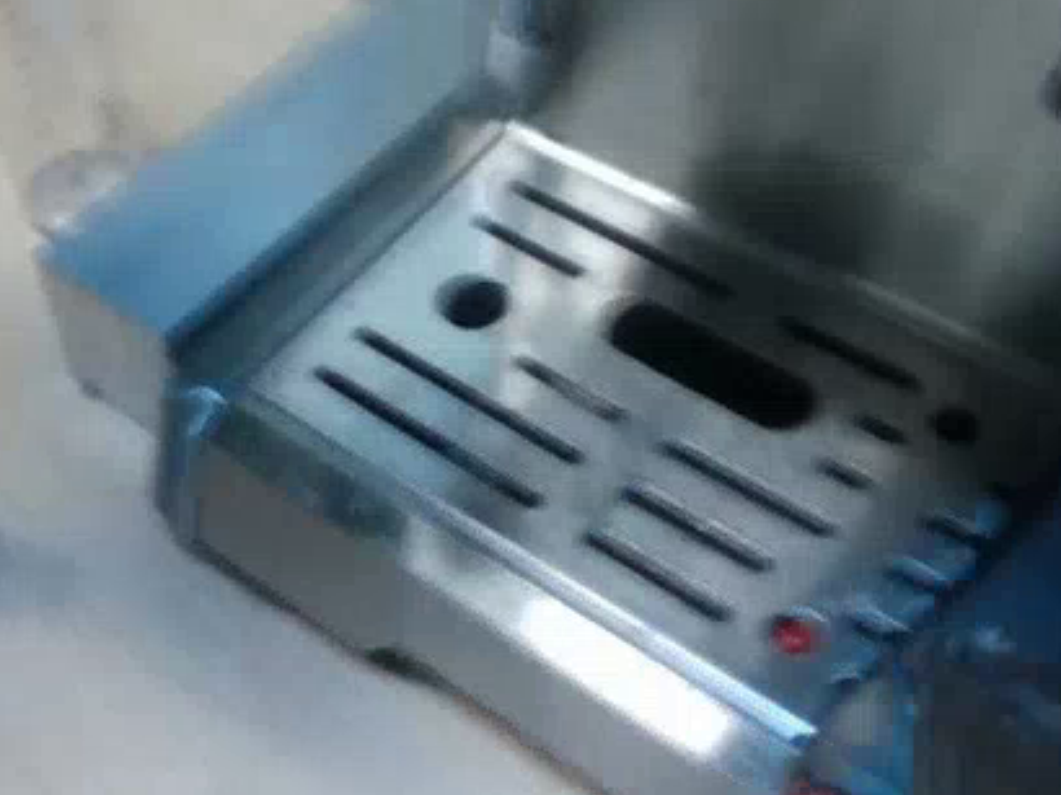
What is the real-world size of the slotted steel drip tray at (754, 472) at its longest?
A. 0.162 m
B. 0.048 m
C. 0.088 m
-> A
Checking: how far is the slotted steel drip tray at (754, 472) from my camera right now?
A. 2.278 m
B. 0.657 m
C. 1.223 m
D. 0.353 m
-> D
